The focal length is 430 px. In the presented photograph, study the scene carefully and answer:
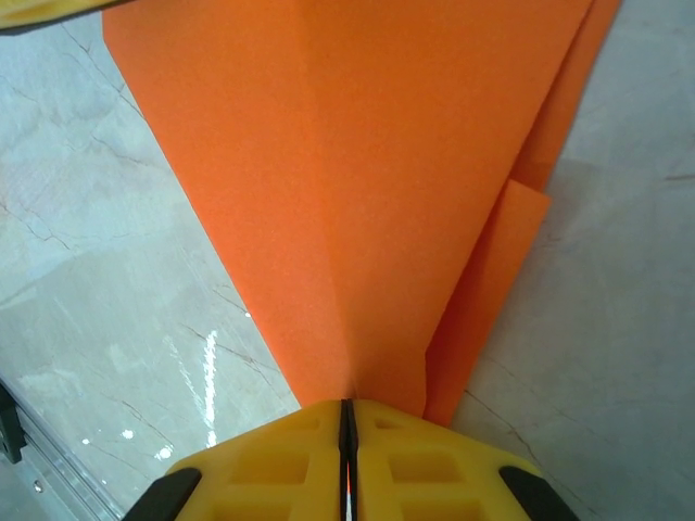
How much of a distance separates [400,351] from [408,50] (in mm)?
50

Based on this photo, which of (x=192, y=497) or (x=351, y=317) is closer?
(x=192, y=497)

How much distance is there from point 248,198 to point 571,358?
2.55 inches

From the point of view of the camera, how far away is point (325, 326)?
0.286 ft

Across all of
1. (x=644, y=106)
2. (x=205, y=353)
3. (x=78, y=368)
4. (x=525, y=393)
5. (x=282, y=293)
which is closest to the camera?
(x=644, y=106)

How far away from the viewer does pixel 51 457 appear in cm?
28.2

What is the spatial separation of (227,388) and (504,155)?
0.098m

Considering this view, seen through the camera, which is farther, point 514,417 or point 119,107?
point 119,107

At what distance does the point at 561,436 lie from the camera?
68 mm

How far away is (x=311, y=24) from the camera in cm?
6.6

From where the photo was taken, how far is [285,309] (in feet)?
0.304

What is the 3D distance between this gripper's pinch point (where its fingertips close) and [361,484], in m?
0.033

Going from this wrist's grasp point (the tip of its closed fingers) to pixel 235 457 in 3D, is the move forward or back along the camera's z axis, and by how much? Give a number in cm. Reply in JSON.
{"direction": "back", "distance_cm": 2.6}

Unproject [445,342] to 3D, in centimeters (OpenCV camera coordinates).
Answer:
(1.8, 1.4, 7.3)

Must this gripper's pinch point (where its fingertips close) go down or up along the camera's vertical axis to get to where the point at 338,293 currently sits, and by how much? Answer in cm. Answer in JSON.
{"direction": "up", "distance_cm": 2.9}

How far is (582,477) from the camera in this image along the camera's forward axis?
6.8 cm

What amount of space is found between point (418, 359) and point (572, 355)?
0.083 feet

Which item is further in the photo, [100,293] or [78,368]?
[78,368]

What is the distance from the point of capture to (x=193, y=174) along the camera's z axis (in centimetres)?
9.5

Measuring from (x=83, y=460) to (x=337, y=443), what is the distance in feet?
0.787

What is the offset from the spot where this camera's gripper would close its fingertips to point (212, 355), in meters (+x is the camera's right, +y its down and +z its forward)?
(-0.038, -0.009, 0.028)

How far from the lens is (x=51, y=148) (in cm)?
13.6

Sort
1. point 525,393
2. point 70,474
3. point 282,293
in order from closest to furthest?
1. point 525,393
2. point 282,293
3. point 70,474

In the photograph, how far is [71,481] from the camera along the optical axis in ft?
0.887

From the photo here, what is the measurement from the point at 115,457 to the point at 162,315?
12.0 centimetres

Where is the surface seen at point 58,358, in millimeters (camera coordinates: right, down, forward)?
(-137, 47, 204)

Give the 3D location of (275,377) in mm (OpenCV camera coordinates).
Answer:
(-17, 29, 107)
